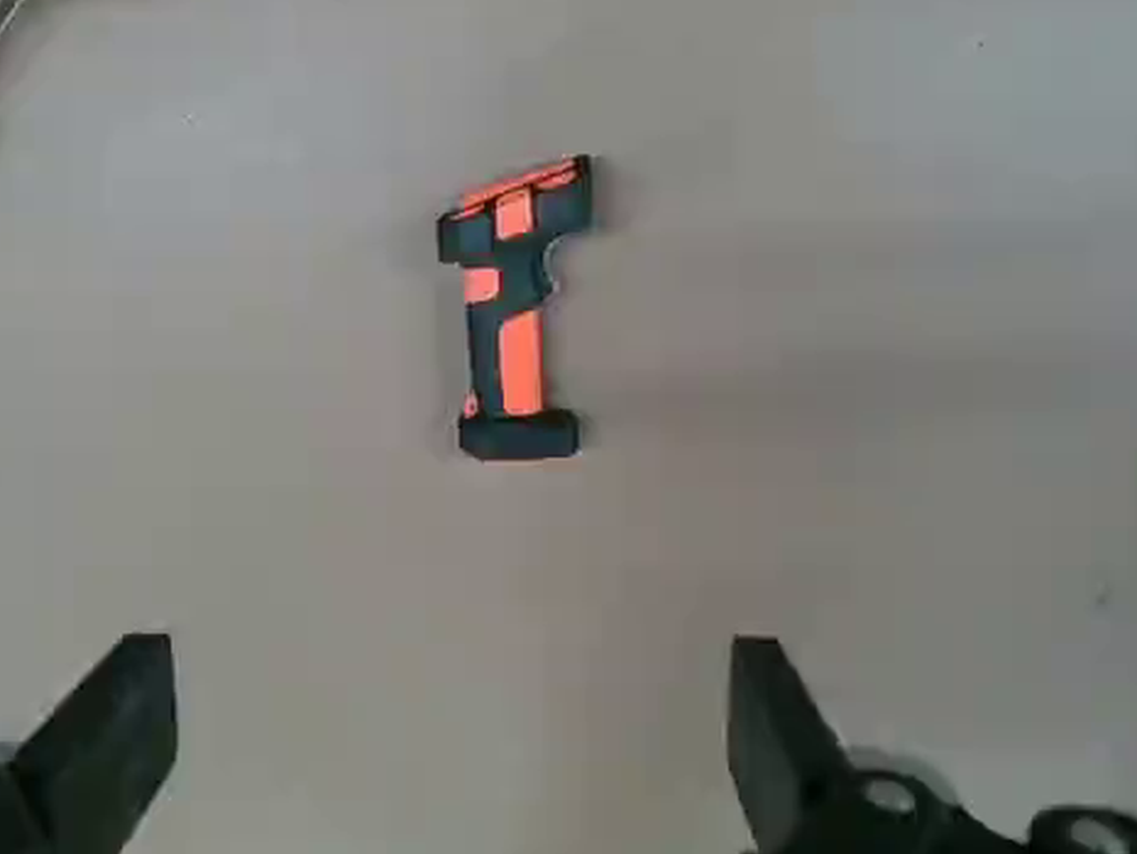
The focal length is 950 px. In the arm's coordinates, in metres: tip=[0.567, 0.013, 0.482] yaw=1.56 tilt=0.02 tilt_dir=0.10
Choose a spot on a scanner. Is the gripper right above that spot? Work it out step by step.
Scanner: pixel (509, 307)
Going straight down, the gripper lands at: (505, 319)
Offset right in the picture ≈ 0.003 m
Offset up in the picture ≈ 0.008 m
Picture right, in the arm's axes = (cos(yaw), sin(yaw)) = (cos(1.56), sin(1.56)) = (0.011, 1.000)
Picture up, in the arm's axes = (-sin(yaw), cos(yaw)) = (-1.000, 0.011)
Move = offset right * picture right + offset up * picture up = 0.003 * (0.011, 1.000) + 0.008 * (-1.000, 0.011) = (-0.008, 0.003) m
Target = tip + move = (0.567, 0.013) + (-0.008, 0.003) = (0.559, 0.016) m
Length of the move = sqrt((-0.008)^2 + 0.003^2) = 0.009 m
Lined up (within 0.02 m)? 0.009 < 0.02, so yes
